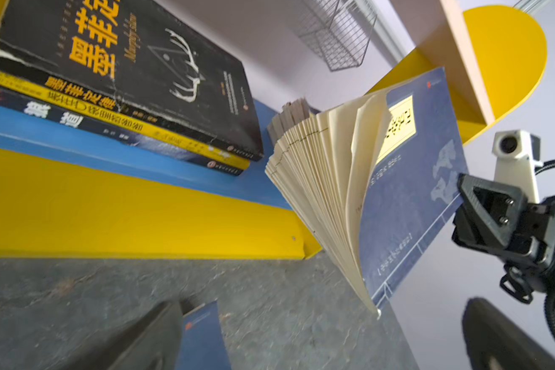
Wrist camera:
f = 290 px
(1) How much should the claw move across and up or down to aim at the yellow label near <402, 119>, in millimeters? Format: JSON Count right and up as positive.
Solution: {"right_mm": 73, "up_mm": 9}
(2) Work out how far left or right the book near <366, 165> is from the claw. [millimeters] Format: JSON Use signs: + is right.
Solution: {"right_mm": 36}
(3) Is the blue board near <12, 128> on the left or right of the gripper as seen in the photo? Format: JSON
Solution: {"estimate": "left"}
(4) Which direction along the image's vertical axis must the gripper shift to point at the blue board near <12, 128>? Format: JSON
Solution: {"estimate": "up"}
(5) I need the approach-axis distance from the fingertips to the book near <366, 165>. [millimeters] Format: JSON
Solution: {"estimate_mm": 107}
